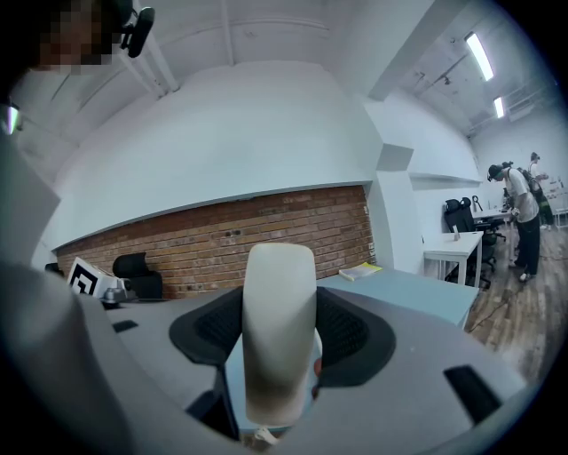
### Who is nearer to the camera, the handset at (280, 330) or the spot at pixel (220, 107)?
The handset at (280, 330) is nearer the lens.

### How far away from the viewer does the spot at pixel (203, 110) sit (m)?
The spot at pixel (203, 110) sits about 0.833 meters away.

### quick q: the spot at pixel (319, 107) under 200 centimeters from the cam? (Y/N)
Y.

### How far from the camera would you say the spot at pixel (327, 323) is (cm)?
It's about 7.1 centimeters away.

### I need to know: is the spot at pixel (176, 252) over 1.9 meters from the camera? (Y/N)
N.

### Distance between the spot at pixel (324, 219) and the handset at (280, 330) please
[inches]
Roughly 38.3 inches in a straight line.

